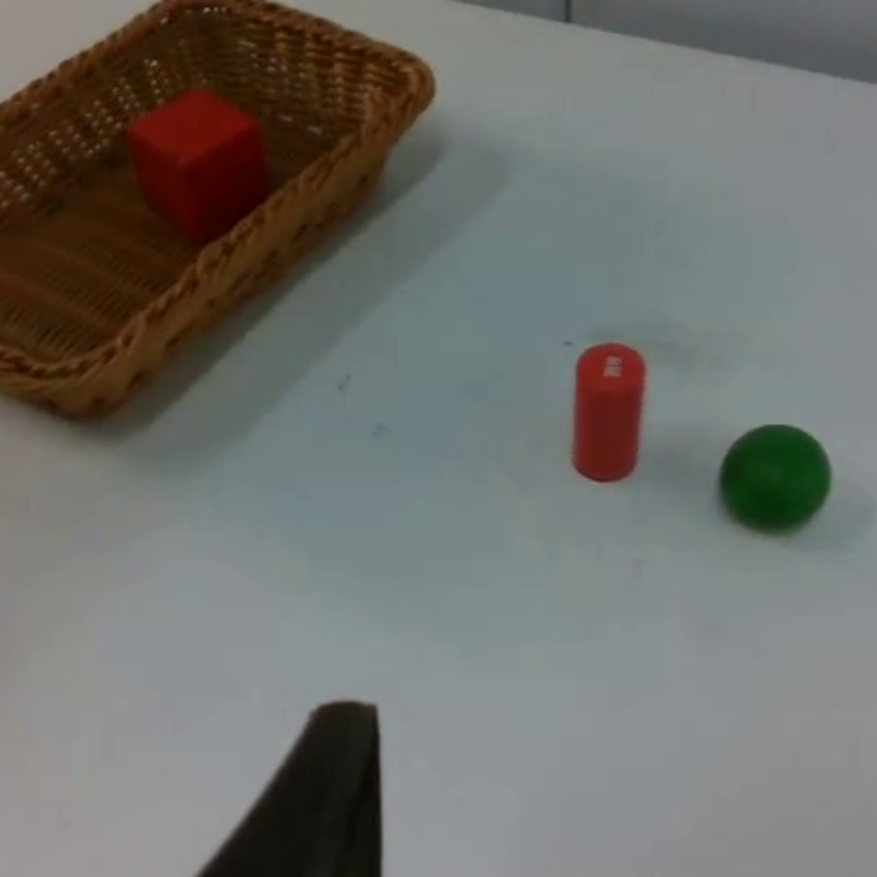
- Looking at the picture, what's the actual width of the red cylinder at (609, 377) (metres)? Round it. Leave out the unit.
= 0.03
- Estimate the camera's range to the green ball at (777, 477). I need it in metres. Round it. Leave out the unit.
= 0.45
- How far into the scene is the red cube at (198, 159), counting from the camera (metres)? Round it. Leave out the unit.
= 0.57
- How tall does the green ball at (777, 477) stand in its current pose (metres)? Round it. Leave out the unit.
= 0.04
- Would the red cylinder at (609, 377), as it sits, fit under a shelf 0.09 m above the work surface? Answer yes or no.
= Yes
